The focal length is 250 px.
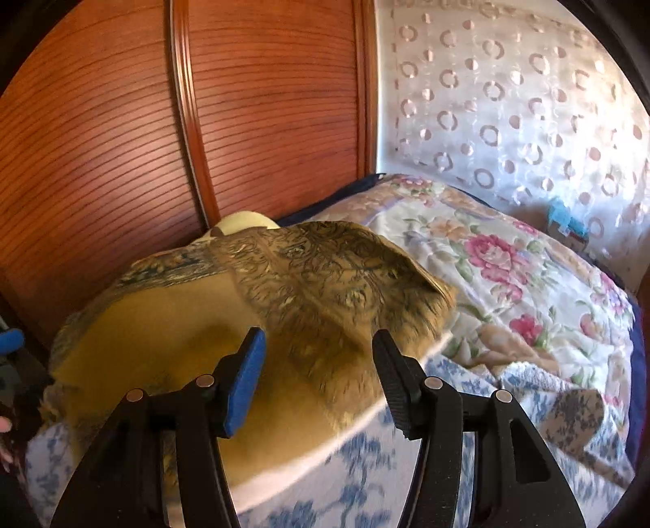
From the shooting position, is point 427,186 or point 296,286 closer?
point 296,286

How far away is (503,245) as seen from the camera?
717 mm

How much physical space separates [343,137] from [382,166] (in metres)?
1.197

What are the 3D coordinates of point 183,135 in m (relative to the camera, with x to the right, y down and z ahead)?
(-0.330, -0.330, 0.490)

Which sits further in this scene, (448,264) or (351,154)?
(351,154)

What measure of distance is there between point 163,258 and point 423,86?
6.267 ft

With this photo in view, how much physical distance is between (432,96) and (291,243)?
1.807 m

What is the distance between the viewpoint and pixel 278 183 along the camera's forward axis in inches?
30.24

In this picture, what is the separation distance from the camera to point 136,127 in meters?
0.406

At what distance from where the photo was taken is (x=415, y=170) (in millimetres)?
1729

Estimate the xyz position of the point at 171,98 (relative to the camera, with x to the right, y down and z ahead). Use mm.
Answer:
(-360, -420, 429)

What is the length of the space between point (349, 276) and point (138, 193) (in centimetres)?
60.6

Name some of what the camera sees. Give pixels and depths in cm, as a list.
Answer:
- rose-print quilt (508, 264): 64.8 cm

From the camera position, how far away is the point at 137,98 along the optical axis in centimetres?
36.7

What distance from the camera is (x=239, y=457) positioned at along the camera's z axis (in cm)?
8.3

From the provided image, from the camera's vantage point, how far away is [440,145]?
58.09 inches

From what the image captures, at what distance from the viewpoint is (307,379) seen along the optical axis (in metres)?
0.113

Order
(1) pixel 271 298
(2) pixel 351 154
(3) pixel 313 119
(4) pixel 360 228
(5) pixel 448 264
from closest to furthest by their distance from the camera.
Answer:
(1) pixel 271 298 → (4) pixel 360 228 → (5) pixel 448 264 → (3) pixel 313 119 → (2) pixel 351 154
